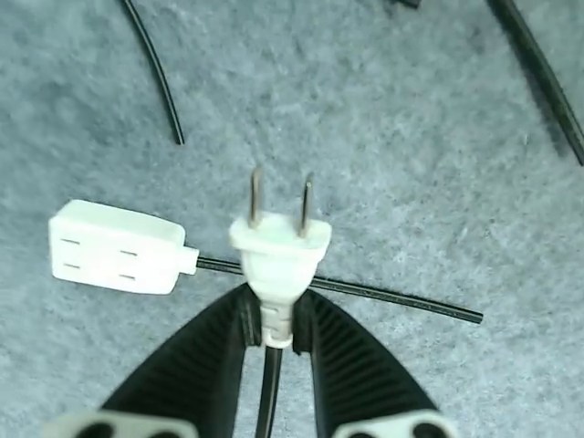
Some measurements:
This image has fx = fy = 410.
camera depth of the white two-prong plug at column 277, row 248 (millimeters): 95
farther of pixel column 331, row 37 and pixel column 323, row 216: pixel column 323, row 216
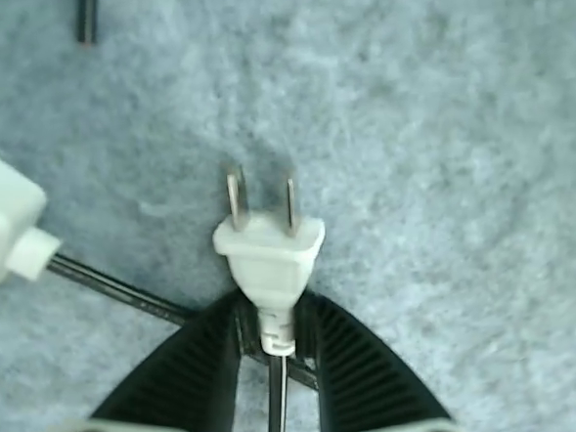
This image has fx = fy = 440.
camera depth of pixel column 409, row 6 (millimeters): 86
